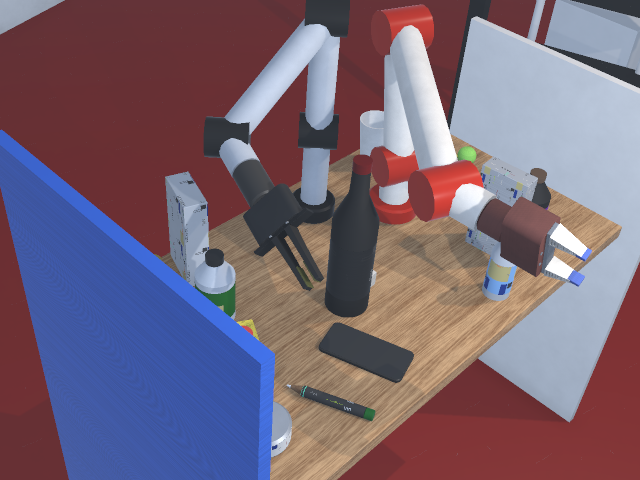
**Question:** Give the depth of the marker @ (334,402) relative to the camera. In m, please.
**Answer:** 1.26 meters

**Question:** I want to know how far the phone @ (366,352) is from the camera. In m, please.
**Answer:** 1.35 meters

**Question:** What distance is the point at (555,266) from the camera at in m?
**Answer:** 1.19 meters

